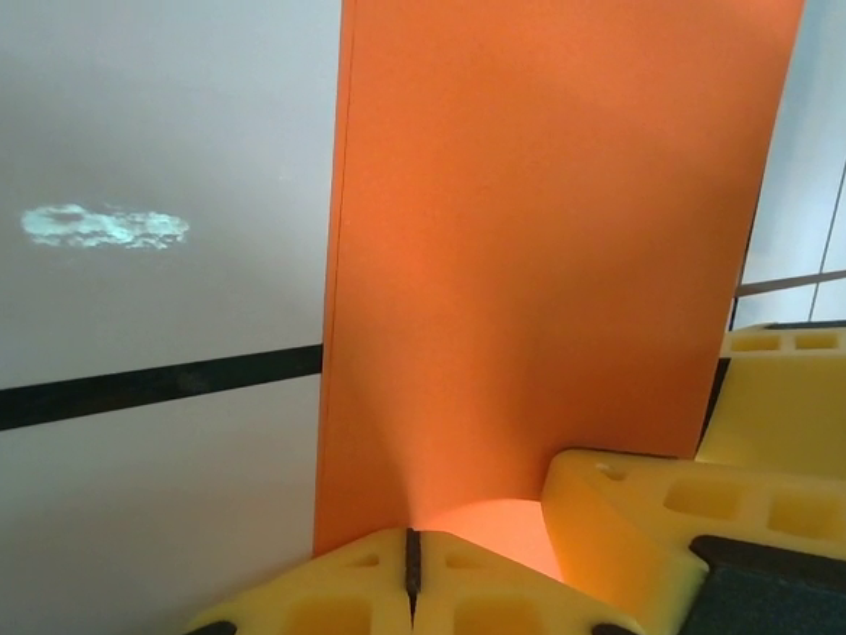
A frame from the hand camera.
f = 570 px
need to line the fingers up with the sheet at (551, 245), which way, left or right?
right
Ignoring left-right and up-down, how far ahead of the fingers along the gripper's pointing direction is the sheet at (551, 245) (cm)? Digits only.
2.8
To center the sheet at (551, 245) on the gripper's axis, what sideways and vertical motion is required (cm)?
right: 2.4, up: 4.5
